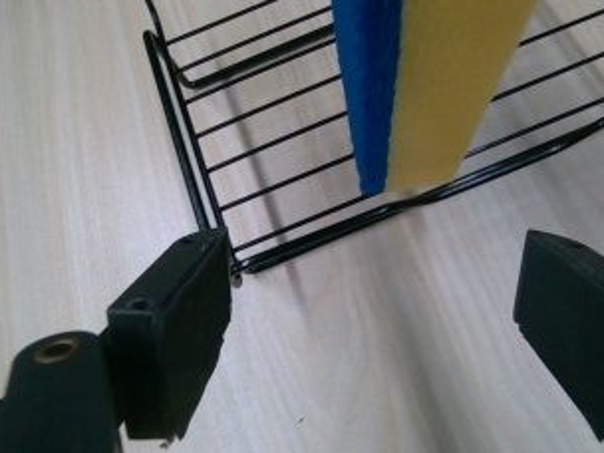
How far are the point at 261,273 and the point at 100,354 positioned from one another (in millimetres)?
130

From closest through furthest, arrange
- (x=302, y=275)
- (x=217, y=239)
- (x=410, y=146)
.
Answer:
(x=217, y=239) < (x=410, y=146) < (x=302, y=275)

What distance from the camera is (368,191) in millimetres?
151

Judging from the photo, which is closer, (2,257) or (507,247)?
(507,247)

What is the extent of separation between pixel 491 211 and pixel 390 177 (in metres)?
0.07

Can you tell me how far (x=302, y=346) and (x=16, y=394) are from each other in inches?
5.21

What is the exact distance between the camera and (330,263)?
0.620 ft

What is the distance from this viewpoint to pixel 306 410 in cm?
17.3

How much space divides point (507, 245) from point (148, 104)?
19.3 cm

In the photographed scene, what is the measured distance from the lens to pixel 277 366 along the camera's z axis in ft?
0.59

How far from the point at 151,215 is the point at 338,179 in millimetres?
92

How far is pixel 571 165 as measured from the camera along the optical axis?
0.591 ft

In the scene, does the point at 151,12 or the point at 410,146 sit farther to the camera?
the point at 151,12

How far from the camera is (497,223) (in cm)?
17.9

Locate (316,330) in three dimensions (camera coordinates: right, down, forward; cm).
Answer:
(0.7, 4.4, 18.2)

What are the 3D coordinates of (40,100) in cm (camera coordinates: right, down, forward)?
(-14.7, -7.1, 25.1)

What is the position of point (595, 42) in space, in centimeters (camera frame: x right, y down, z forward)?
(14.1, -8.8, 19.6)

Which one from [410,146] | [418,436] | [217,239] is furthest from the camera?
[418,436]

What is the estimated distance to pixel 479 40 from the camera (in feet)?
0.27

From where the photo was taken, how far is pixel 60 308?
20.9cm

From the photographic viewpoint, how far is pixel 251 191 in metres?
0.21

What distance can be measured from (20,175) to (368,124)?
0.688 ft

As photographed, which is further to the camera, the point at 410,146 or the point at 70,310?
the point at 70,310
